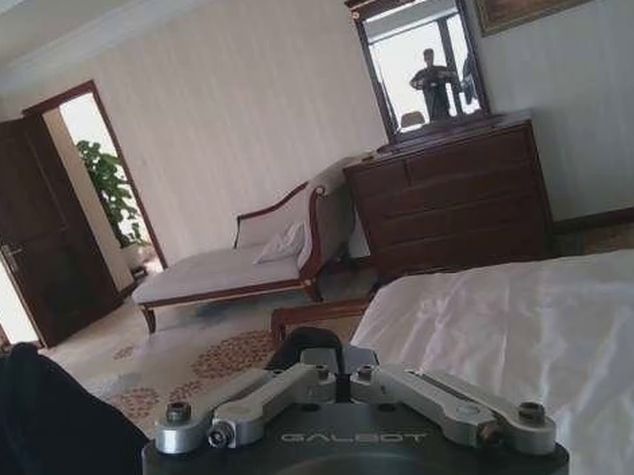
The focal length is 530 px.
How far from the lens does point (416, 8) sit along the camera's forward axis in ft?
10.792

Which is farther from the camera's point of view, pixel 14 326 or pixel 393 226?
pixel 14 326

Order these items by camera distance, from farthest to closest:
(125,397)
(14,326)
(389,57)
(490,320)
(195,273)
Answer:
1. (14,326)
2. (195,273)
3. (389,57)
4. (125,397)
5. (490,320)

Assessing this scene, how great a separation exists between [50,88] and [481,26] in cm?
356.9

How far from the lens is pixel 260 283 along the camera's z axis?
3538 millimetres

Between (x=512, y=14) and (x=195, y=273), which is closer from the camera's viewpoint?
(x=512, y=14)

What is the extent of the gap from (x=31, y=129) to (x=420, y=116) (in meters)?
3.535

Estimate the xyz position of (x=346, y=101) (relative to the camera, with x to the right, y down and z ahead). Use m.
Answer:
(0.206, -0.947, 3.678)

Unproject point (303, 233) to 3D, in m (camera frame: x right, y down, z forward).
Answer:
(-0.088, -0.025, 3.412)

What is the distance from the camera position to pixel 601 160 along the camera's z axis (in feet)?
10.716

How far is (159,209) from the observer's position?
14.955ft

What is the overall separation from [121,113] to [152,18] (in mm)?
847

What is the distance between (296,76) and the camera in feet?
12.273

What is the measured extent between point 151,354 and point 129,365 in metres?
0.157

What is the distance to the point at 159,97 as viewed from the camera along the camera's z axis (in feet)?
13.714

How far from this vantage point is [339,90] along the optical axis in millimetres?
3670

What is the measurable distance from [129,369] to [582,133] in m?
3.302

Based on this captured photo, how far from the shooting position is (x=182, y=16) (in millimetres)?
3884

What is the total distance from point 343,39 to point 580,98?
1.539 meters

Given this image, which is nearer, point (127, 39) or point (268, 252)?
point (268, 252)

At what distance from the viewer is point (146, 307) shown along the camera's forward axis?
13.222 ft

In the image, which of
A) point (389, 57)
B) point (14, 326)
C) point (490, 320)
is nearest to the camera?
point (490, 320)

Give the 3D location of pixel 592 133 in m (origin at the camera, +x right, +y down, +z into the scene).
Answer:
(1.691, -0.636, 3.232)
